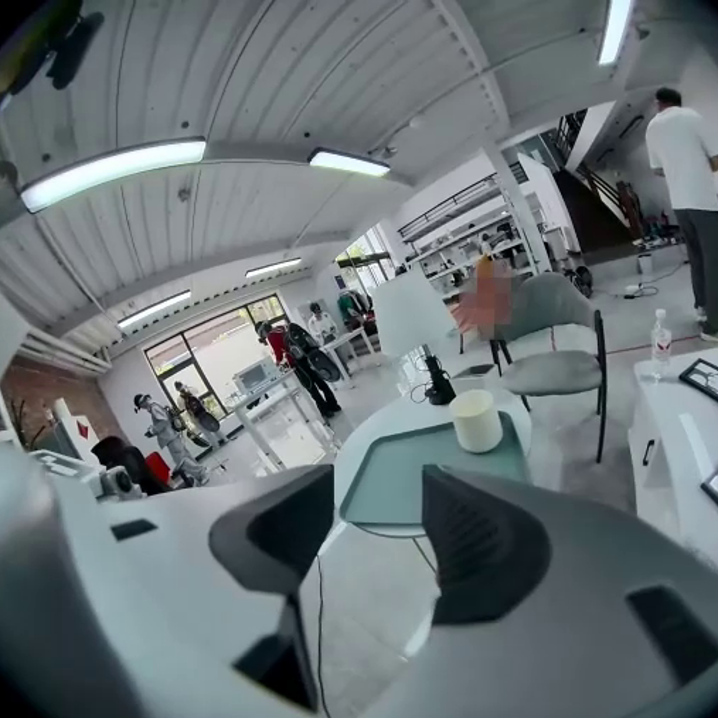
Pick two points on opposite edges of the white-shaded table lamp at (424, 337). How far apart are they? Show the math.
Physical size ≈ 17.1 cm
Opposite edges: (393, 356), (454, 321)
Size in the image = √((454 - 393)² + (356 - 321)²) = 70 px
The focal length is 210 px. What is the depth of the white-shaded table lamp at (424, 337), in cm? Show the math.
Depth = focal length · physical size / size in the image = 210 · 17.1 / 70 = 51.3 cm
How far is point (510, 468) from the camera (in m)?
0.286
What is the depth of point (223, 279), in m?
3.345
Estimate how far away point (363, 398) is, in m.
2.726
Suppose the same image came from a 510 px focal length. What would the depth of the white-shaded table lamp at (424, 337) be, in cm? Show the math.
Depth = focal length · physical size / size in the image = 510 · 17.1 / 70 = 124.6 cm
